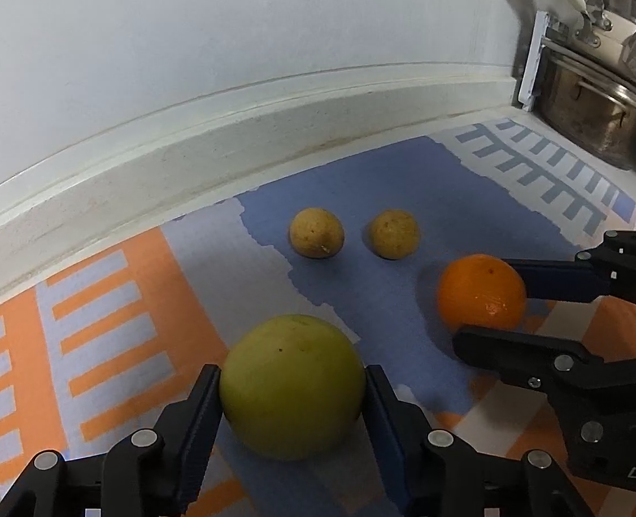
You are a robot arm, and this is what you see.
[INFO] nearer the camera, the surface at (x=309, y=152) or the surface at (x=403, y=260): surface at (x=403, y=260)
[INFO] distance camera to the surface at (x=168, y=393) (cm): 12.4
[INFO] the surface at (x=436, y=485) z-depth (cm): 6.2
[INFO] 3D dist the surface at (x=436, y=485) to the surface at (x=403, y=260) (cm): 13.3
